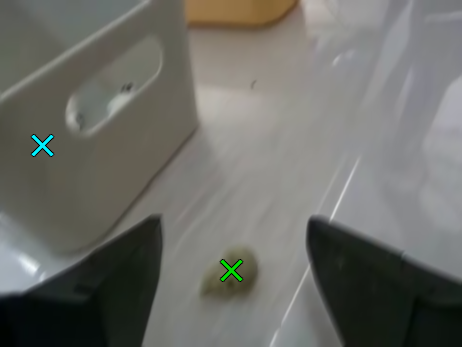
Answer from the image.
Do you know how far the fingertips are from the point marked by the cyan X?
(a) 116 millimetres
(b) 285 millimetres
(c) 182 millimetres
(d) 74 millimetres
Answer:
d
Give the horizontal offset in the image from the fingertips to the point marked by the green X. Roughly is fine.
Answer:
left: 1 millimetre
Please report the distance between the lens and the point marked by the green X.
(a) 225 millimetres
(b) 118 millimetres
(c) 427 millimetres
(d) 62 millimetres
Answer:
b
